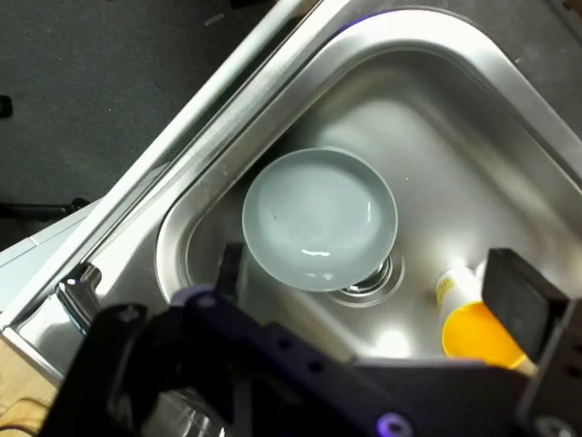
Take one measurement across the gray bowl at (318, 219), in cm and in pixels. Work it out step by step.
Physical size ≈ 18.1 cm
Edges: (242, 219), (397, 219)
Size in pixels = 397 − 242 = 155 px
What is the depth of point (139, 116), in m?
1.308
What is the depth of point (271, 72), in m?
0.378
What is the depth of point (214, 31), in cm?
121.2
